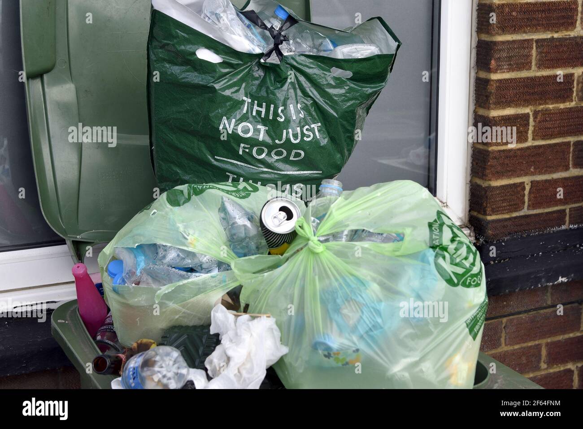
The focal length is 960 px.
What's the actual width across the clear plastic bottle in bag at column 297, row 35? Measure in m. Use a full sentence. The breadth of the clear plastic bottle in bag at column 297, row 35 is about 0.06 m.
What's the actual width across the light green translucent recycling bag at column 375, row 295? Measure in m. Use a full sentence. The breadth of the light green translucent recycling bag at column 375, row 295 is about 0.33 m.
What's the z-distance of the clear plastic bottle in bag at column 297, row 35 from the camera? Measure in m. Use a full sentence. The clear plastic bottle in bag at column 297, row 35 sits 1.65 m from the camera.
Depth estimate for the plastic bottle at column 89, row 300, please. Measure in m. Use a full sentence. The camera's distance to the plastic bottle at column 89, row 300 comes out to 1.59 m.
